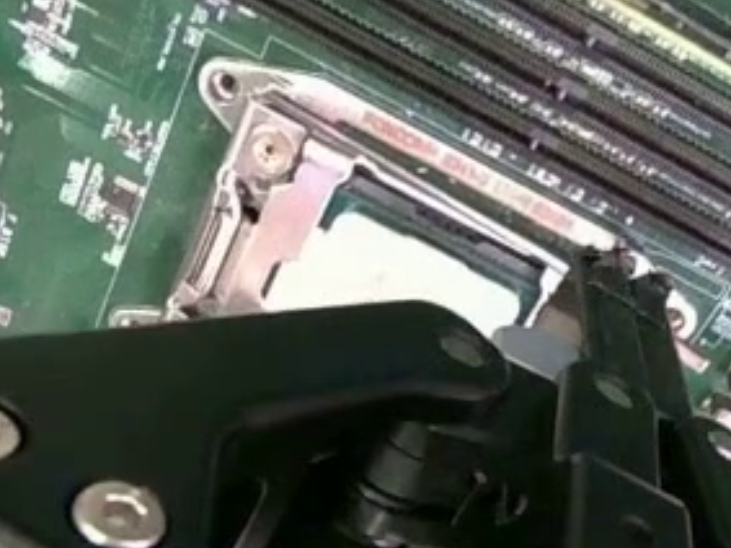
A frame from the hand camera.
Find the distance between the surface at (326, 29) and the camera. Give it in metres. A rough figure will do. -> Roughly 0.18 metres.
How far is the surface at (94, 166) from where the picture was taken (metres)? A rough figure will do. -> That's 0.21 metres.
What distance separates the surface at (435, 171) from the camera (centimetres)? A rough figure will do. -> It's 19 centimetres away.
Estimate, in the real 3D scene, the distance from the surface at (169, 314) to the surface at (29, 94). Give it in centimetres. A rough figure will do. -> They're about 5 centimetres apart.
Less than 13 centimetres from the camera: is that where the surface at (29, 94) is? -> Nope.
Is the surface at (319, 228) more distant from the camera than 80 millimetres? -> Yep.
